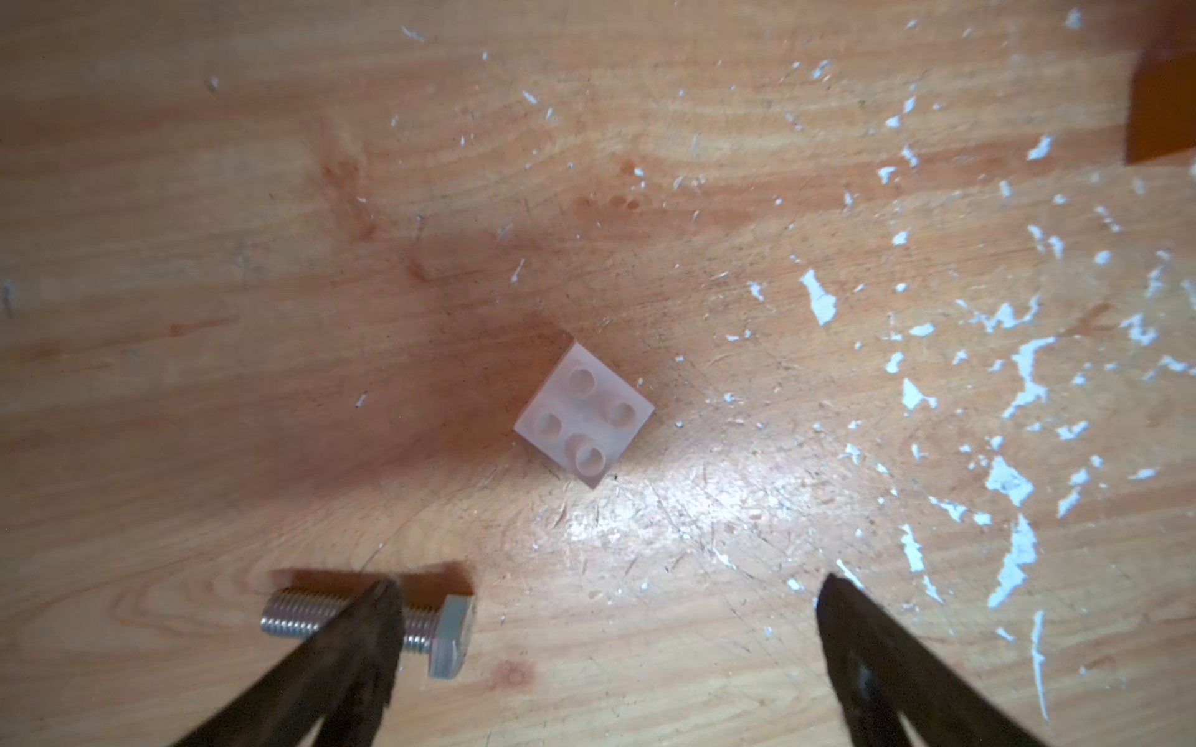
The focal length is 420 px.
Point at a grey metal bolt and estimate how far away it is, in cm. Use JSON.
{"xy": [446, 636], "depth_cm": 13.3}
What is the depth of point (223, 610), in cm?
14.3
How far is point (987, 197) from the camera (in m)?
0.16
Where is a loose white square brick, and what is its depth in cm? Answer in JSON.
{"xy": [583, 415], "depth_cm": 13.0}
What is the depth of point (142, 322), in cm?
13.2
